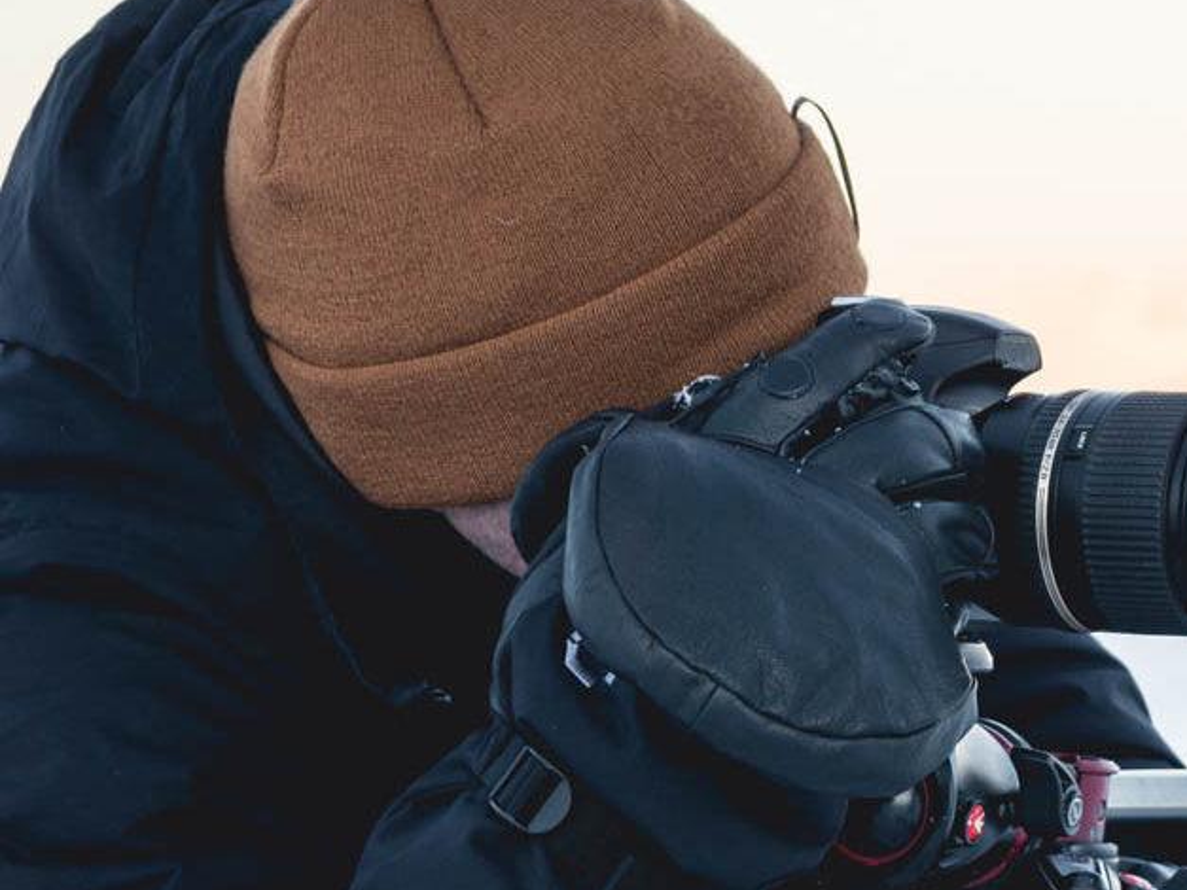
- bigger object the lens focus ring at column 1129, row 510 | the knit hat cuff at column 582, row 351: The knit hat cuff
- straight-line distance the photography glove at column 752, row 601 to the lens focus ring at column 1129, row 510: 0.17m
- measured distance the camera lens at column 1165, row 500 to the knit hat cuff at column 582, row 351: 0.22m
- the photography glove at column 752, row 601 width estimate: 0.16m
